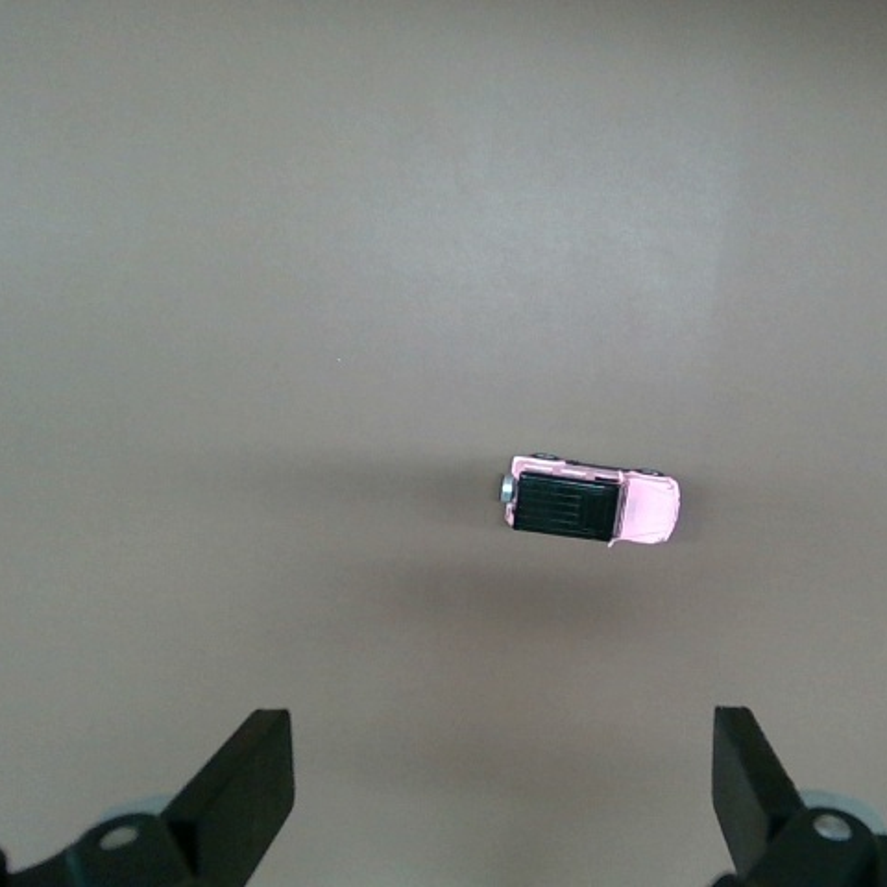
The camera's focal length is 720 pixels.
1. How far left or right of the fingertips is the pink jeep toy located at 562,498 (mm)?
Around 19 mm to the right.
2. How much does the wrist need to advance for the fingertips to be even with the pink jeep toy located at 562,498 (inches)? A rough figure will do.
Something like 13 in.
